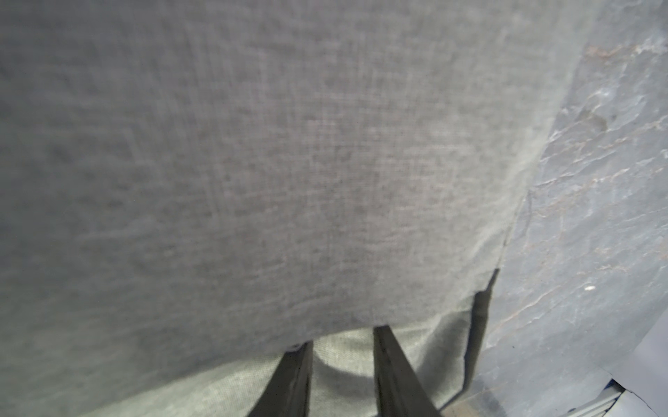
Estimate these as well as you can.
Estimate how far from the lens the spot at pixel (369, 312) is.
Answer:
Depth: 8 cm.
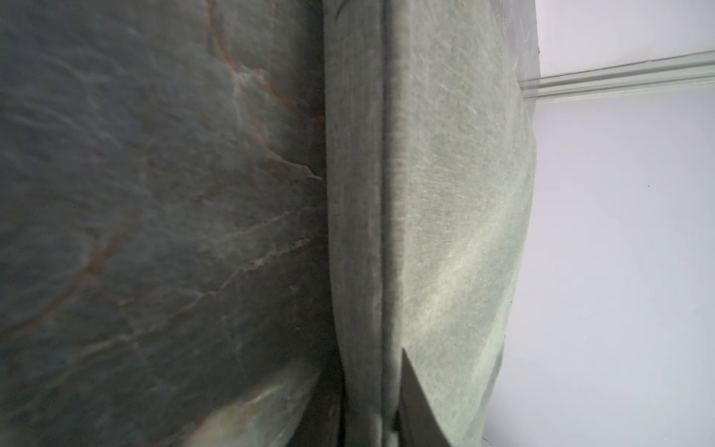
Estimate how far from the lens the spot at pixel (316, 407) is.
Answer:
Depth: 7 cm.
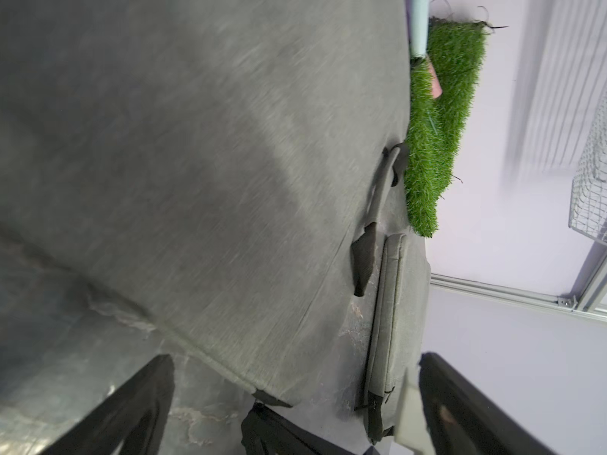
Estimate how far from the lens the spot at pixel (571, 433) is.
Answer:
Depth: 65 cm.
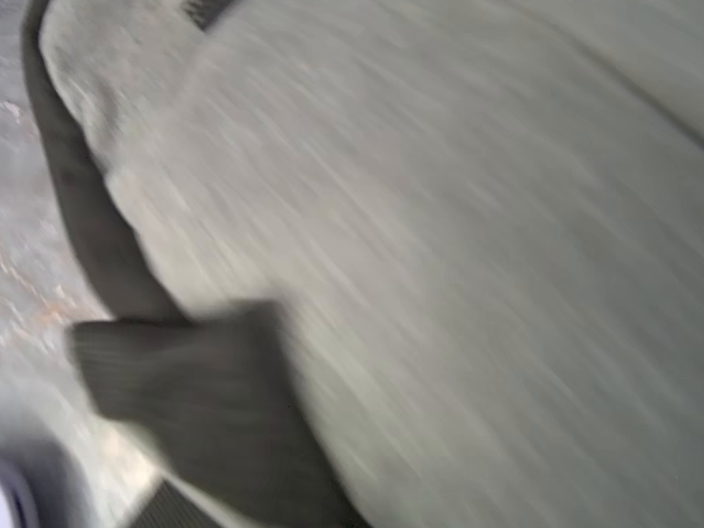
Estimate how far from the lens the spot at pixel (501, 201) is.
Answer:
Depth: 11 cm.
